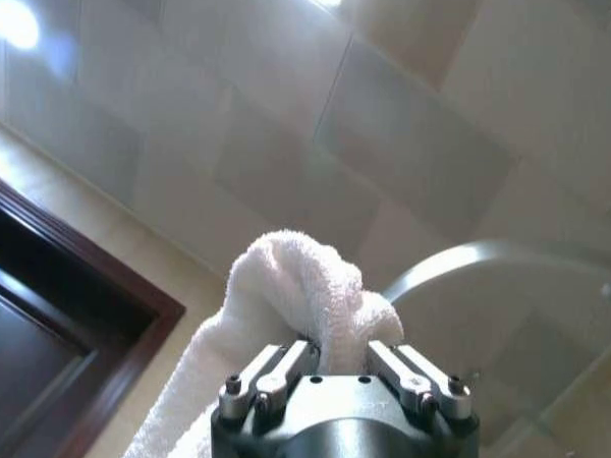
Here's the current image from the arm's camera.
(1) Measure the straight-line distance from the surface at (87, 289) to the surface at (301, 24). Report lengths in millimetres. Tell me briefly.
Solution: Somewhere around 885 mm.
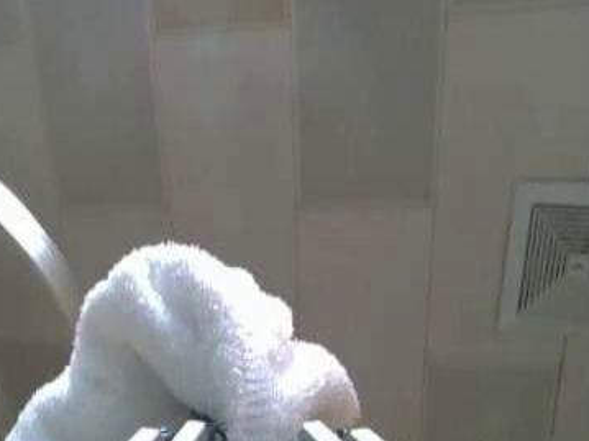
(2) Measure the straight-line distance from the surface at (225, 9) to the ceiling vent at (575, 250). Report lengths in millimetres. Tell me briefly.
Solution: Somewhere around 806 mm.
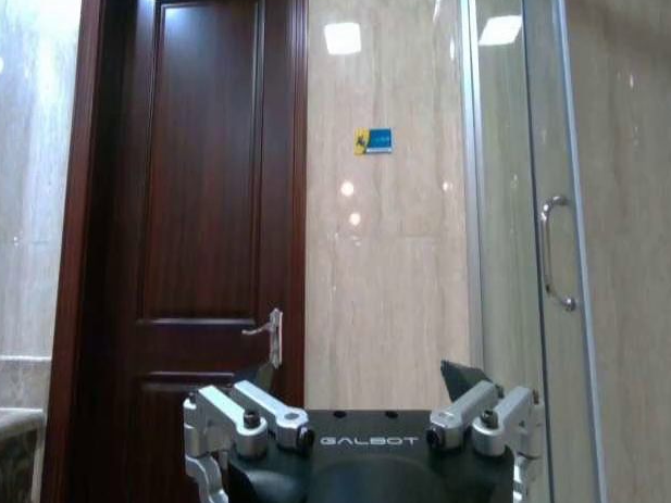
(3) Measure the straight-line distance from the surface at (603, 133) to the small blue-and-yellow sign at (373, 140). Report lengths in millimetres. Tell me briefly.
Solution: Somewhere around 736 mm.
